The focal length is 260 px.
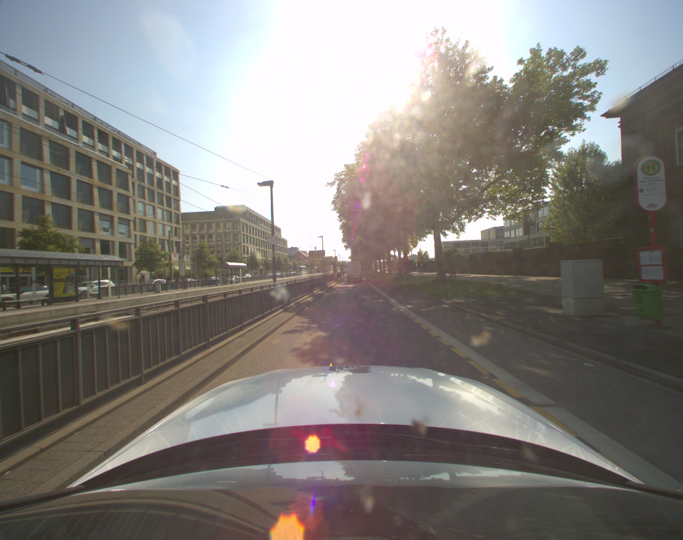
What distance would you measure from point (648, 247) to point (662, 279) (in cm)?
68

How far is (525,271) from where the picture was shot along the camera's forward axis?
2313 centimetres

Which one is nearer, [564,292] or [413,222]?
[564,292]

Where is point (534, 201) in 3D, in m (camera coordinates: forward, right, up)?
(21.17, 15.60, 5.50)

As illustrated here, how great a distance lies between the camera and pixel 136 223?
55.2 meters

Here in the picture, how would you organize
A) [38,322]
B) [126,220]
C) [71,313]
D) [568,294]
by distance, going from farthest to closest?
[126,220]
[71,313]
[38,322]
[568,294]

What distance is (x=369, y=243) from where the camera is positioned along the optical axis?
70.3 metres

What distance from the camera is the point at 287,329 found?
6641 millimetres

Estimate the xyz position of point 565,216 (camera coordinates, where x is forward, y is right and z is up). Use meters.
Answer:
(30.70, 26.38, 6.17)

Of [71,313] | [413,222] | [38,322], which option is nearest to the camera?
[38,322]

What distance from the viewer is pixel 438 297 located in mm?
12135

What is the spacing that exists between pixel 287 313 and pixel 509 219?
2444 cm

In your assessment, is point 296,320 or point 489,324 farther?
point 296,320

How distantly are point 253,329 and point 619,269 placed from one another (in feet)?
66.4

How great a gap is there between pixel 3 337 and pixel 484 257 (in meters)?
37.7

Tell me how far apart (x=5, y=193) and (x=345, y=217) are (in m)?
35.6

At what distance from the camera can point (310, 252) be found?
26.5 m

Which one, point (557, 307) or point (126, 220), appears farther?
point (126, 220)

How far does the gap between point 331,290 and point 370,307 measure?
397 inches

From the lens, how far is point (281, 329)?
6.60m

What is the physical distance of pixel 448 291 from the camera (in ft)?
44.6

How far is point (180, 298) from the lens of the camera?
19679 millimetres

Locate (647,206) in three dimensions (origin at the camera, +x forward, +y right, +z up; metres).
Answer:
(5.40, 6.36, 1.30)
